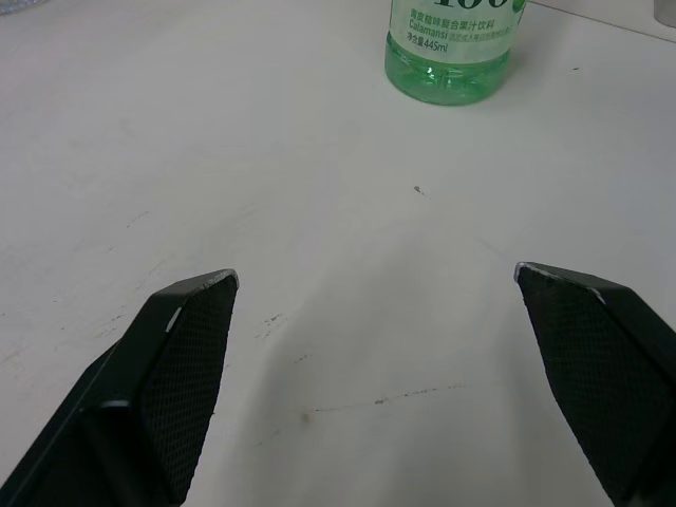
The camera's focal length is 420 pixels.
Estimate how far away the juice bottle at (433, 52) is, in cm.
20.3
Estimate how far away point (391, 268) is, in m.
0.15
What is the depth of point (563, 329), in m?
0.08
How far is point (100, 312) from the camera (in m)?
0.14
